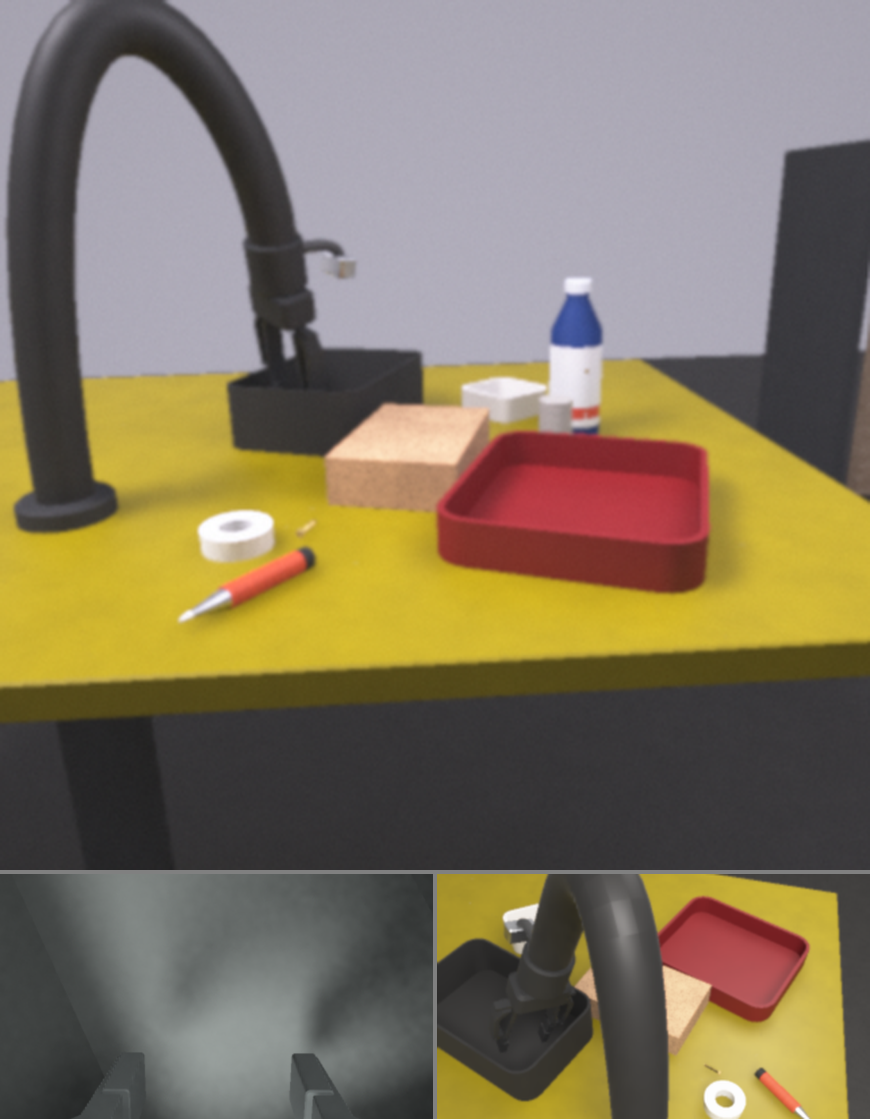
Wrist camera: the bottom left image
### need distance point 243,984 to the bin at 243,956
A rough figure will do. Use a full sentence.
Measured in 3D, the distance from point 243,984 to the bin at 243,956 is 13 mm.

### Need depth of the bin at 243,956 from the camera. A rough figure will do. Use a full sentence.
From the viewpoint of this photo, the bin at 243,956 is 198 mm away.

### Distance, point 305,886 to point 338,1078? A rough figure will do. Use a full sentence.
Point 305,886 and point 338,1078 are 86 mm apart.

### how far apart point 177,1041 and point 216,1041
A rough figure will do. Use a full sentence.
Measured in 3D, the distance from point 177,1041 to point 216,1041 is 20 mm.

